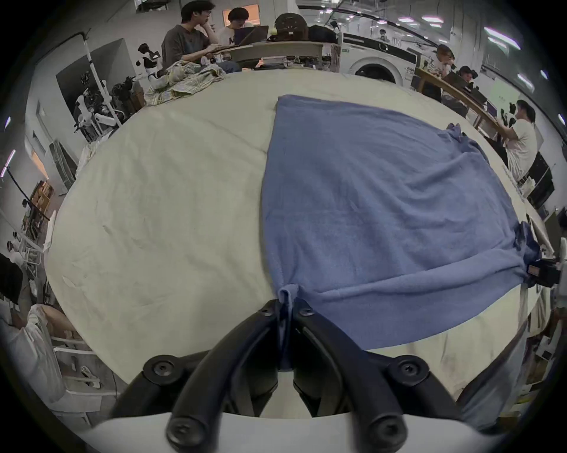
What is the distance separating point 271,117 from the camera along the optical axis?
25.6 cm

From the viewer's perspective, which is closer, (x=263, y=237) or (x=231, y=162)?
(x=263, y=237)

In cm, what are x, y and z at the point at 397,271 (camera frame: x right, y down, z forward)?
(10.6, 4.2, 13.1)

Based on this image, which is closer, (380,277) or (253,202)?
(380,277)

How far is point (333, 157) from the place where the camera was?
198 mm

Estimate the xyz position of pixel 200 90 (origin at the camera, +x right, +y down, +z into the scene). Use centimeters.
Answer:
(-30.5, -50.2, 43.4)

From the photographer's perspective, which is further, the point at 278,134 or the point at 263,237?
the point at 278,134

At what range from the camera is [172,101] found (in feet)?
1.364

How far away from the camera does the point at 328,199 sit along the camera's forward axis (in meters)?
0.170

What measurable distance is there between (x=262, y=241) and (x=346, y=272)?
0.262 feet

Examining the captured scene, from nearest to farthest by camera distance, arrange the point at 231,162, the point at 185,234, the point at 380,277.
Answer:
the point at 380,277 < the point at 185,234 < the point at 231,162

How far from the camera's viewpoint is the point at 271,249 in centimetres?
15.0

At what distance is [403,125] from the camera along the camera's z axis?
0.856 feet

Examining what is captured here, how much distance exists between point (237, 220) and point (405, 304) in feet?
0.611

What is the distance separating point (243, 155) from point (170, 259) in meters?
0.154

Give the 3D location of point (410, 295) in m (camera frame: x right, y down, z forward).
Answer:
(0.125, 0.068, 0.126)

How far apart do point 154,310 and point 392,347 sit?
0.246m

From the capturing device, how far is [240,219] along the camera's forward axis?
0.159 metres

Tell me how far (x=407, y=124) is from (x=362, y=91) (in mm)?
219

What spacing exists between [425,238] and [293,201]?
0.491 ft

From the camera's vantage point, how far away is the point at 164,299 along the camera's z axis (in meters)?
0.134

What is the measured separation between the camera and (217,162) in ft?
0.658

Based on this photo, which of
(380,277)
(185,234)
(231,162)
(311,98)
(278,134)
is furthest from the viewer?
(311,98)
